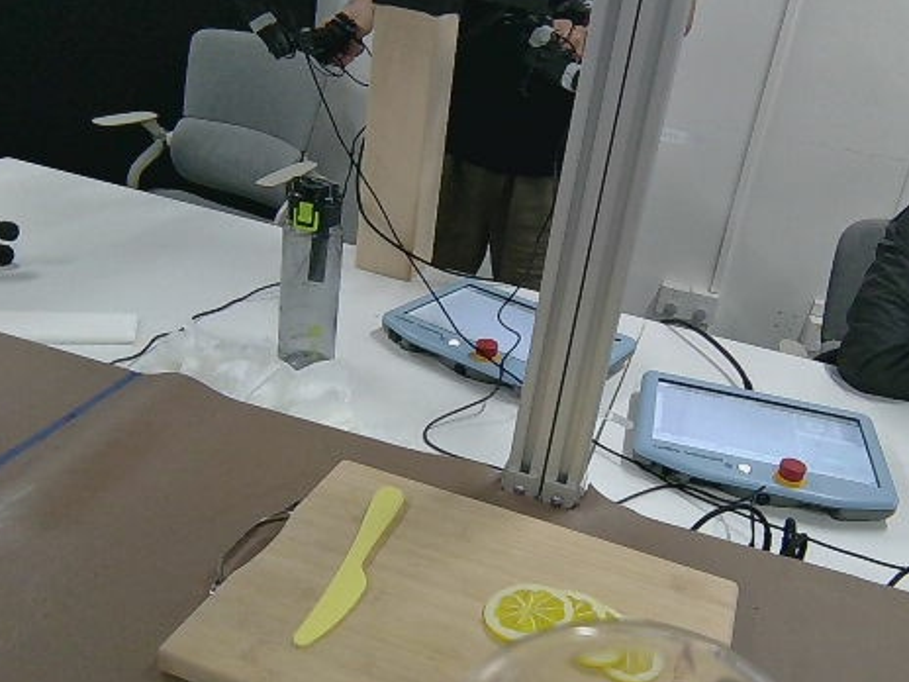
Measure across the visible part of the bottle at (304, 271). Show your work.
True size ≈ 6.7 cm
Edges: (280, 271), (339, 273)
Size in pixels = √((339 − 280)² + (273 − 271)²) = 59 px
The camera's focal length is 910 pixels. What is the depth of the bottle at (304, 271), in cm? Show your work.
Distance = focal length × true size ÷ size in pixels = 910 × 6.7 ÷ 59 = 103.3 cm
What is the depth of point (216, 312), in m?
1.218
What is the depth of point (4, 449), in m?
0.712
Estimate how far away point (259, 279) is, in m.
1.340
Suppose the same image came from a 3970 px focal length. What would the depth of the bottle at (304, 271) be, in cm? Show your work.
Distance = focal length × true size ÷ size in pixels = 3970 × 6.7 ÷ 59 = 450.8 cm
